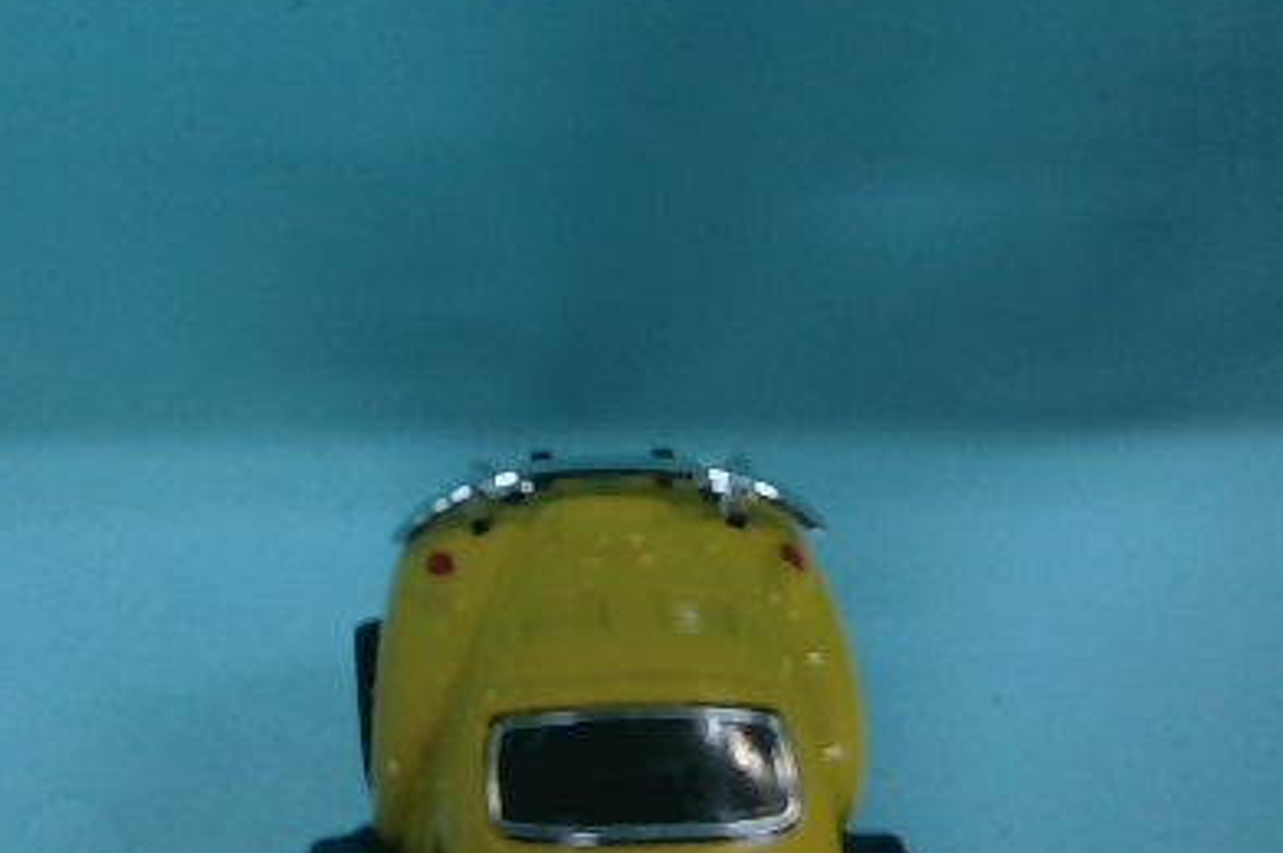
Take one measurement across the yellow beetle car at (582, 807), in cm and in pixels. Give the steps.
Physical size ≈ 4.4 cm
Edges: (375, 807), (848, 807)
Apparent size = 848 − 375 = 473 px
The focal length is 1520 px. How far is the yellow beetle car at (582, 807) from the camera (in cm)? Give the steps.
Depth = focal length × physical size / apparent size = 1520 × 4.4 / 473 = 14.1 cm
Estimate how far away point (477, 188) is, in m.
0.186
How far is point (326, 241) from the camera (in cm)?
18.7
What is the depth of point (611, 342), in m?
0.187
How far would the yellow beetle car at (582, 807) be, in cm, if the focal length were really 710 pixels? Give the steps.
Depth = focal length × physical size / apparent size = 710 × 4.4 / 473 = 6.6 cm
